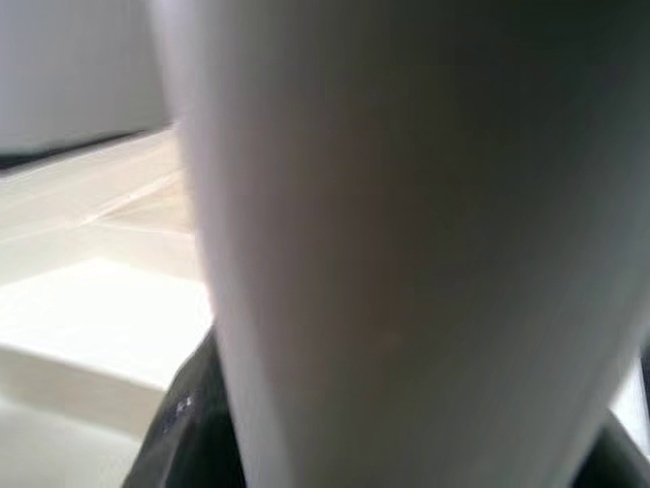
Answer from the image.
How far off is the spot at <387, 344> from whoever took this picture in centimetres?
5.6 centimeters
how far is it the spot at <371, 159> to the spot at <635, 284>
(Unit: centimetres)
5.1 centimeters
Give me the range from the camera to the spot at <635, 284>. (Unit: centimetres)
6.7 centimeters
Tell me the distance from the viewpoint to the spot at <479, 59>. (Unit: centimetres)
4.6 centimeters
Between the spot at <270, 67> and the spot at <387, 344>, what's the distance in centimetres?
3.9 centimeters
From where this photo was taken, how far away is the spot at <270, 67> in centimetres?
5.0 centimeters
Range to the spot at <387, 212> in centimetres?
5.1 centimeters
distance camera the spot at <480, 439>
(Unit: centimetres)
6.1 centimeters
